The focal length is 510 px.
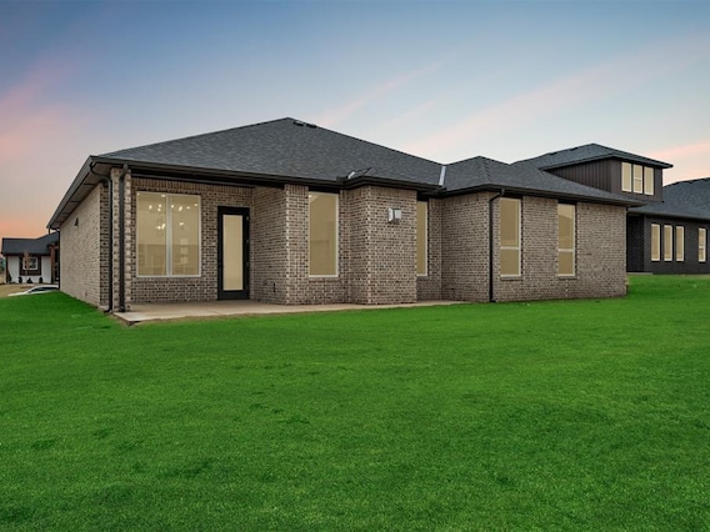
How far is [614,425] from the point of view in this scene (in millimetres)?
3585

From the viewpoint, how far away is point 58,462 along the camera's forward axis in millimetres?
2814

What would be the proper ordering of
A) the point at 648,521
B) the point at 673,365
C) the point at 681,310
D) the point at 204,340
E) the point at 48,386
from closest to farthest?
the point at 648,521, the point at 48,386, the point at 673,365, the point at 204,340, the point at 681,310

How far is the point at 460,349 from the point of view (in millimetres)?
6558

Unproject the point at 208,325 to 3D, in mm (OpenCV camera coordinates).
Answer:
(-2488, 1005, 8615)

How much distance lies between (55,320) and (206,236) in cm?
456

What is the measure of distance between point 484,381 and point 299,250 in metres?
8.27

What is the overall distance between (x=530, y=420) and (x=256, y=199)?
448 inches

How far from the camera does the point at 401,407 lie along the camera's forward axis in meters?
3.95

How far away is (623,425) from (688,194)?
4017 centimetres

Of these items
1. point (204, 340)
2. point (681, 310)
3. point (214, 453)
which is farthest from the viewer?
point (681, 310)

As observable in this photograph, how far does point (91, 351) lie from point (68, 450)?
3598mm

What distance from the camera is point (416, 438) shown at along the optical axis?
3261 millimetres

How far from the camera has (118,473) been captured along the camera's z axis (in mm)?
2671

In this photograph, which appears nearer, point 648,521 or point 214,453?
point 648,521

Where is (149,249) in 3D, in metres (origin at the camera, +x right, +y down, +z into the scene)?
(-5.15, -0.42, 12.68)

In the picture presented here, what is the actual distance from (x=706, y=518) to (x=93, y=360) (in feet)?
18.6

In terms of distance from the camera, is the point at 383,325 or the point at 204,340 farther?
the point at 383,325

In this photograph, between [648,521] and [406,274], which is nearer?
[648,521]

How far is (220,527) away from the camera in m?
2.15

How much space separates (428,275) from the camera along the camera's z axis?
15200mm

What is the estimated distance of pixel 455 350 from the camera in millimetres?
6461

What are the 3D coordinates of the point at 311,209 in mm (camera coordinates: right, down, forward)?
(-1092, -1435, 12931)
